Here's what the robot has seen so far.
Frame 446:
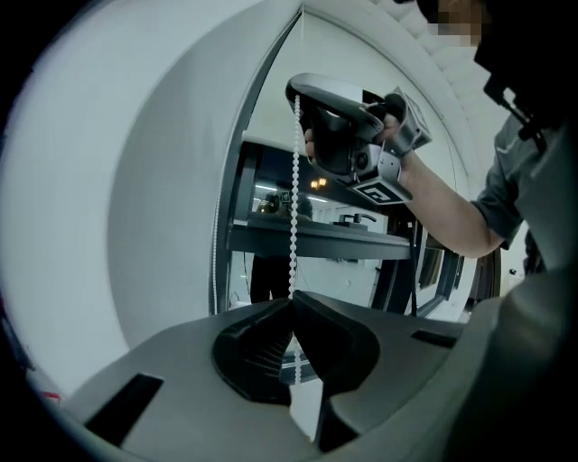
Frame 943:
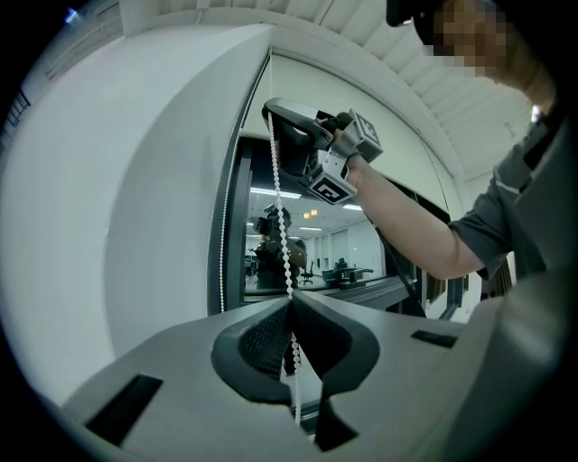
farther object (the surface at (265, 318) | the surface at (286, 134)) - The surface at (286, 134).
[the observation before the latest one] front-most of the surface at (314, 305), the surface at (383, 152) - The surface at (314, 305).
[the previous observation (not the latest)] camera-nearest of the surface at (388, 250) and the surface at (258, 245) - The surface at (258, 245).
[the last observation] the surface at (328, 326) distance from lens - 6.5 cm.
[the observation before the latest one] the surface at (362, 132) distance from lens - 13.4 cm.
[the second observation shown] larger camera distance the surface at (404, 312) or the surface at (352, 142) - The surface at (404, 312).
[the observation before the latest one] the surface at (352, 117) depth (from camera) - 11.8 cm.
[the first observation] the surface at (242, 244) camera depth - 32.3 cm.
